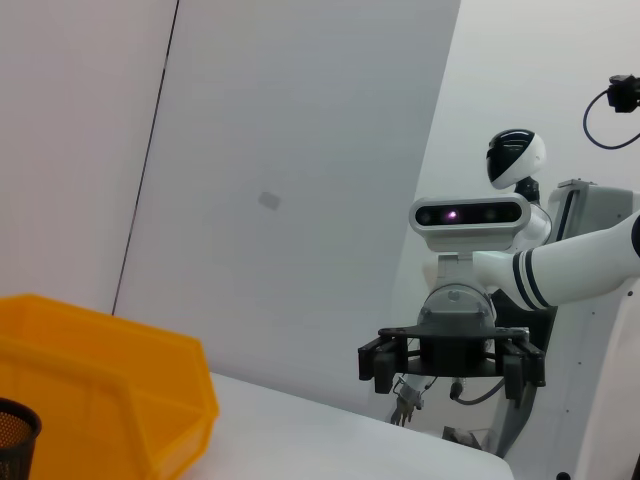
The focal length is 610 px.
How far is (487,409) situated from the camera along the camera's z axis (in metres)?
2.488

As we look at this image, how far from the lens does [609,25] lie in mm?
2412

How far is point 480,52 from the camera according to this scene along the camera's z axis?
8.234ft

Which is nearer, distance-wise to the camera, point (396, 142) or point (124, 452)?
point (124, 452)

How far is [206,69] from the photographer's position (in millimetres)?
891

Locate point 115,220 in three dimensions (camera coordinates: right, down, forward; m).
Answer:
(-0.285, -0.032, 0.882)

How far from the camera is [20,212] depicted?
67.2 centimetres

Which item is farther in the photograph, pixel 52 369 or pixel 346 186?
pixel 346 186

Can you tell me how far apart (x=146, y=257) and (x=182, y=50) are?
1.022ft

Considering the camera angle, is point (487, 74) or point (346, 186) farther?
point (487, 74)

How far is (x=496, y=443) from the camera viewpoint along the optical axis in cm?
203.2

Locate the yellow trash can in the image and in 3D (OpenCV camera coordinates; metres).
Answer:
(100, 389), at (-0.152, 0.105, 0.439)

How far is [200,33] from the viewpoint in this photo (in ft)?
2.917

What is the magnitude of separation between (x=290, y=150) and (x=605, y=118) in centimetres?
200.7

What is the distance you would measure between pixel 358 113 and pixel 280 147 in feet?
0.396

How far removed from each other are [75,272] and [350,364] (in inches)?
15.64

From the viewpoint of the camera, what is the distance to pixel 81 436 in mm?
447

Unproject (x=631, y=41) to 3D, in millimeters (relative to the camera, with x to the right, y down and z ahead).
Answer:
(1242, -787, 2399)
